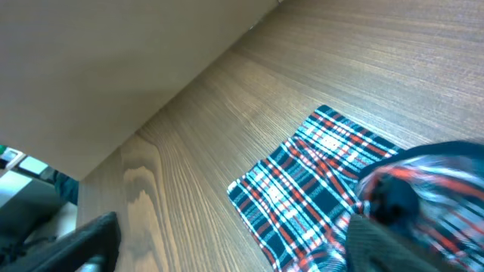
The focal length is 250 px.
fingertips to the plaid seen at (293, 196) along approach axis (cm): 15.3
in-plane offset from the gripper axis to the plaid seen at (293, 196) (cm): 6.0 to the right / 10.8 down
